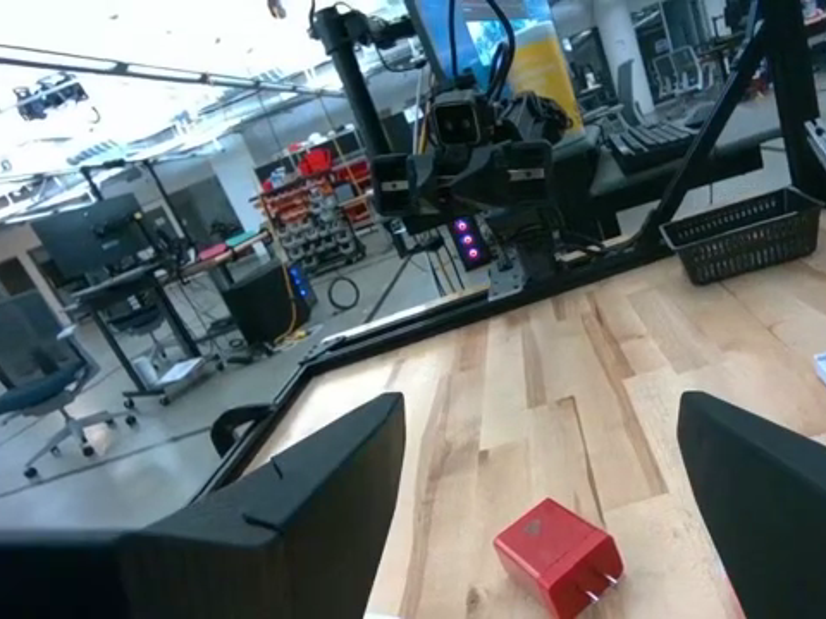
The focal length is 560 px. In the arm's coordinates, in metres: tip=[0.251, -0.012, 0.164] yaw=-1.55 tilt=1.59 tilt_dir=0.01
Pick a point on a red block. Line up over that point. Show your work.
Red block: pixel (554, 554)
Where the gripper would land: below the picture
Offset right in the picture: about -0.036 m
Offset up in the picture: about 0.135 m
Picture right, in the arm's axes = (cos(yaw), sin(yaw)) = (cos(-1.55), sin(-1.55)) = (0.021, -1.000)
Picture up, in the arm's axes = (-sin(yaw), cos(yaw)) = (1.000, 0.021)
Move = offset right * picture right + offset up * picture up = -0.036 * (0.021, -1.000) + 0.135 * (1.000, 0.021) = (0.134, 0.039) m
Goal = tip + move = (0.251, -0.012) + (0.134, 0.039) = (0.385, 0.027) m
Length of the move = sqrt(0.134^2 + 0.039^2) = 0.140 m
Lined up before moving (within 0.02 m)? 0.140 >= 0.02, so no
